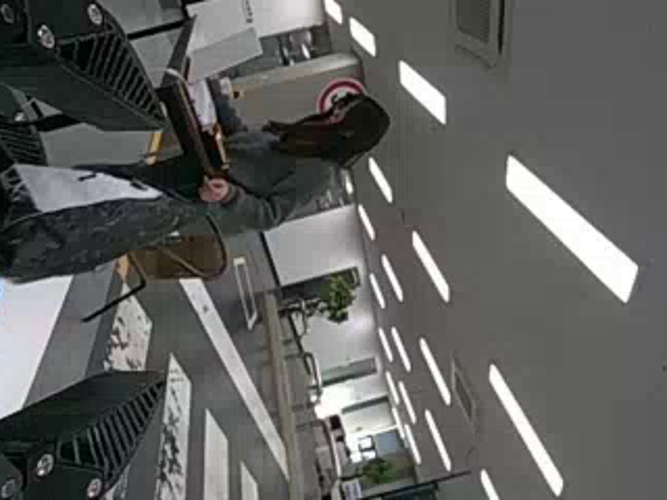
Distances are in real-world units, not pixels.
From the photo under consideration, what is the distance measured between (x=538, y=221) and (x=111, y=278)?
283.2 cm

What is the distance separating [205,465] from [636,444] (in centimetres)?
285.2

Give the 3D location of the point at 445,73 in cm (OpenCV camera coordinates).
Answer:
(105.5, -167.5, 428.5)

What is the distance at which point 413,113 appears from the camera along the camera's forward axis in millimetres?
5424

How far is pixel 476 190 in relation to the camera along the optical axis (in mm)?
4146

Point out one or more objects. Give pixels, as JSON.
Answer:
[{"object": "held packet", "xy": [88, 242]}]

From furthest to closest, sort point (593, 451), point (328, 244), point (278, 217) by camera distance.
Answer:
point (328, 244), point (593, 451), point (278, 217)

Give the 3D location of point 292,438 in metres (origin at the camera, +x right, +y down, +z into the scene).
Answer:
(-0.623, 2.872, 6.873)

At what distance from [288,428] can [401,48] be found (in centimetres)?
559.8

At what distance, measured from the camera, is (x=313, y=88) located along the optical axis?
6860 mm

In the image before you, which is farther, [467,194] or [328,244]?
[328,244]

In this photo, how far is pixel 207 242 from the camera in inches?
91.24

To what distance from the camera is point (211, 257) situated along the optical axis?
7.497ft

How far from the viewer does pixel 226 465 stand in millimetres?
3799

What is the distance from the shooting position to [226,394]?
4.445 metres

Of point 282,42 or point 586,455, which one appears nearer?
point 586,455

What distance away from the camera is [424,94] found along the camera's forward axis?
481.8 cm

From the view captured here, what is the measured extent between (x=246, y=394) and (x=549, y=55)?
4543 millimetres
